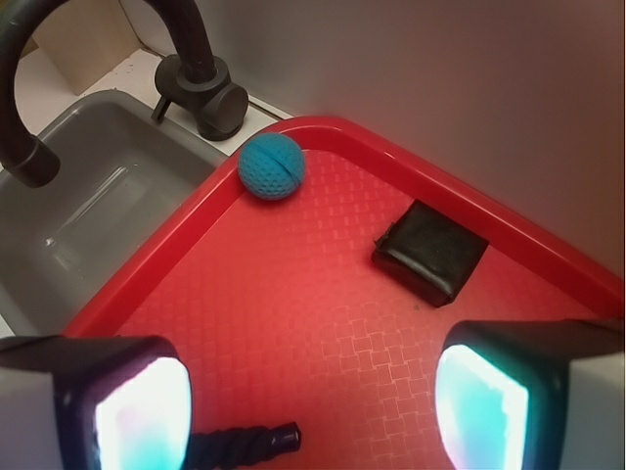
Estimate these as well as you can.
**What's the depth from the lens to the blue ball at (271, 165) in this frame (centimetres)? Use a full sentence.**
The depth at the blue ball at (271, 165) is 18.2 cm.

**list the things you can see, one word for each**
ball, block, tray, sink, faucet, gripper, handle

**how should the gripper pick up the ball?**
close the fingers gently around its middle so it doesn't roll away.

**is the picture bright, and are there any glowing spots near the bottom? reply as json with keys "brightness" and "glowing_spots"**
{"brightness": "moderate", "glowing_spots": true}

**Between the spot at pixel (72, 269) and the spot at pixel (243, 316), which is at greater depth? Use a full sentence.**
When the spot at pixel (72, 269) and the spot at pixel (243, 316) are compared by camera distance, the farther is the spot at pixel (72, 269).

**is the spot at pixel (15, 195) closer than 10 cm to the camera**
no

